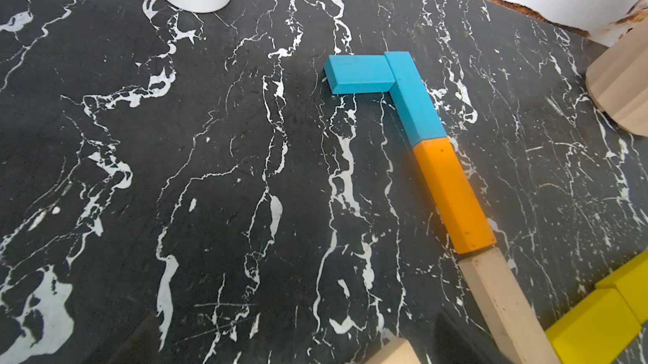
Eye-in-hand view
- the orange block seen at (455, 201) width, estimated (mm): 31
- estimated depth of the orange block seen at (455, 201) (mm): 217
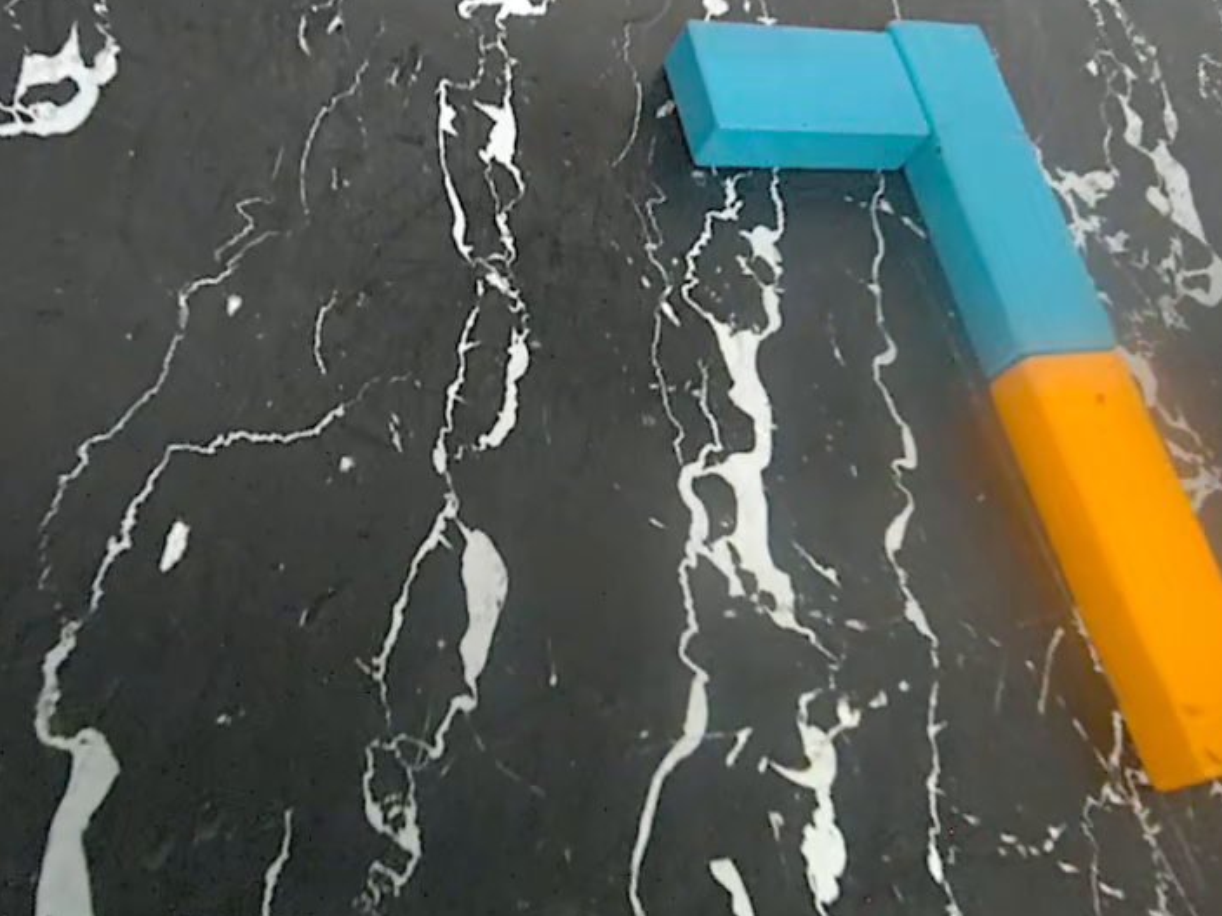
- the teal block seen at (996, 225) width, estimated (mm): 31
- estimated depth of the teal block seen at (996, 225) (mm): 272
